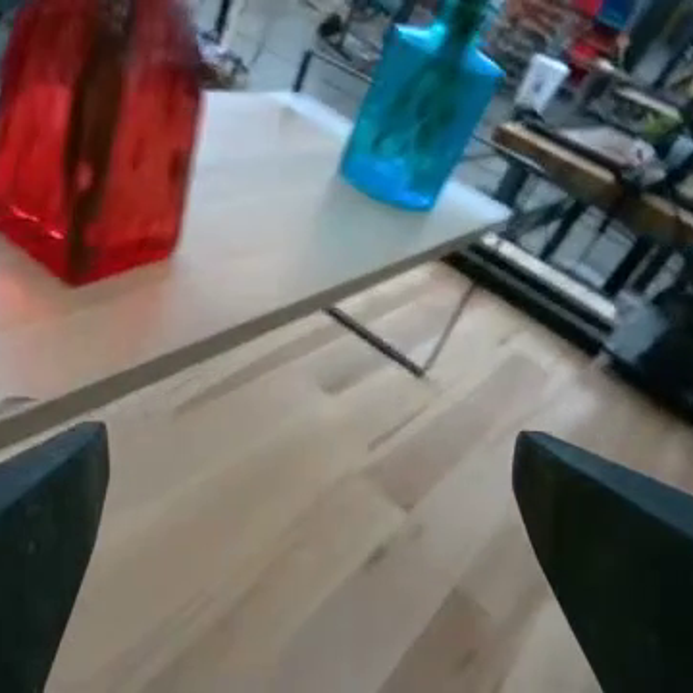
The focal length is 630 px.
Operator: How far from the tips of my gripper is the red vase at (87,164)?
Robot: 4.8 in.
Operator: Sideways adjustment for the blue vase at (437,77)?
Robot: Right: 3.2 in.
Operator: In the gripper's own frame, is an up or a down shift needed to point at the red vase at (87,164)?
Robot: Up.
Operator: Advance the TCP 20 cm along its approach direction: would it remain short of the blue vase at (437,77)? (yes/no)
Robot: Yes.
